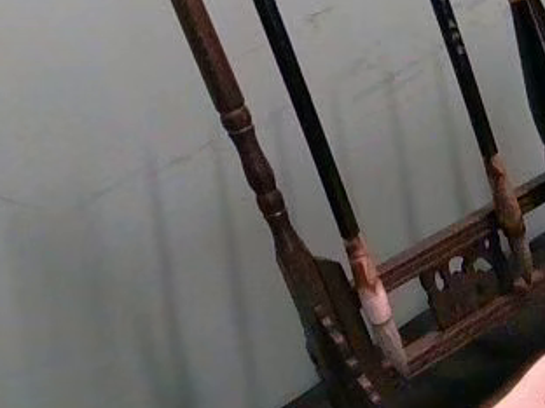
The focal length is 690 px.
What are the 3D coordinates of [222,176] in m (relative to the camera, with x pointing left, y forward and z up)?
(0.028, 0.382, 0.015)

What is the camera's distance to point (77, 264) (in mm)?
359

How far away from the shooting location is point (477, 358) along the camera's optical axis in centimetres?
31.0

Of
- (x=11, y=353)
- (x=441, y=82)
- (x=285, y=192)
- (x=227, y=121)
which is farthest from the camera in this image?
(x=441, y=82)

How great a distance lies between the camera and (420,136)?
43.0 centimetres

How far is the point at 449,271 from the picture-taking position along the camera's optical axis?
0.990 feet

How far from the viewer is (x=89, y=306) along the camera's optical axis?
36.3 centimetres

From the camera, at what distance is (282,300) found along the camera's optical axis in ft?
1.32

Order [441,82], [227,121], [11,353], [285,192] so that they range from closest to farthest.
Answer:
[227,121] → [11,353] → [285,192] → [441,82]

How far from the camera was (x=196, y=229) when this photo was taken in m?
0.38

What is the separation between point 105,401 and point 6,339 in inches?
2.51

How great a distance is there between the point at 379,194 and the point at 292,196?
0.195 feet

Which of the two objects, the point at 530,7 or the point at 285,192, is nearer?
the point at 530,7

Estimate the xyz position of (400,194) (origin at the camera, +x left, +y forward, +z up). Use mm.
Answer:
(-77, 424, 6)

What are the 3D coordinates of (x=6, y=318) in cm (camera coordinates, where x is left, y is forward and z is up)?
(13.7, 34.8, -5.9)

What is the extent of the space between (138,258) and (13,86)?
0.368 feet

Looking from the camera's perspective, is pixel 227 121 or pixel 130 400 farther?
pixel 130 400

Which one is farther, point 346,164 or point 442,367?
point 346,164

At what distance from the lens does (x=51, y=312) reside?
1.167 feet

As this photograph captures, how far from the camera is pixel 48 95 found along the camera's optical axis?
0.34 meters

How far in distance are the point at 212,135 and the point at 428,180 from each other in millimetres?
142

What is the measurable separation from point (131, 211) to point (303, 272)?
0.14 m

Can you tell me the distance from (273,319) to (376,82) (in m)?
0.15
